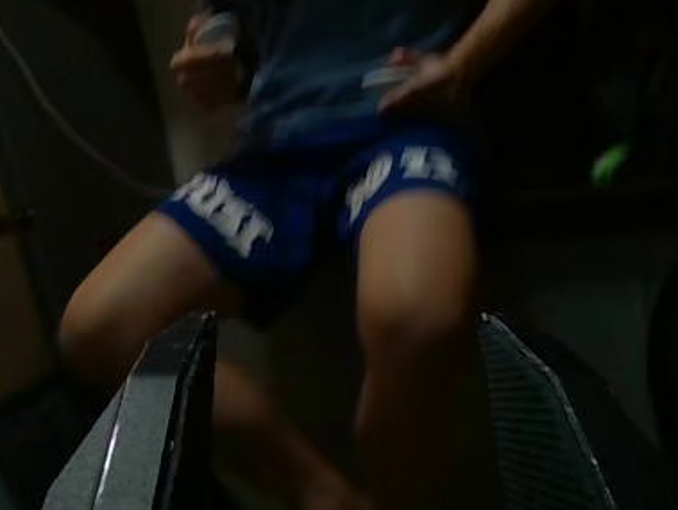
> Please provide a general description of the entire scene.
A person wearing blue shorts with white markings faces the camera with knees bent, and the head is out of view. The surroundings are dark and blurred, with a small bright green item at the right. Two dark gripper jaws rise from the lower edge of the view.
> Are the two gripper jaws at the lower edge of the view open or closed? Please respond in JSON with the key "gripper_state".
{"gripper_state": "open"}
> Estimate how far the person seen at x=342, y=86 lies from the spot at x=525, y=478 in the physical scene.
90.6 centimetres
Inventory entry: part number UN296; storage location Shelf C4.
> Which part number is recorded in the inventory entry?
The recorded part number is UN296.
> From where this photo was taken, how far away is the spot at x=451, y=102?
91.4 centimetres
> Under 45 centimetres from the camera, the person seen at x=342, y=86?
No
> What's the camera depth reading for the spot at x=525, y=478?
9.5 centimetres
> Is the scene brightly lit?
No, it is dim.
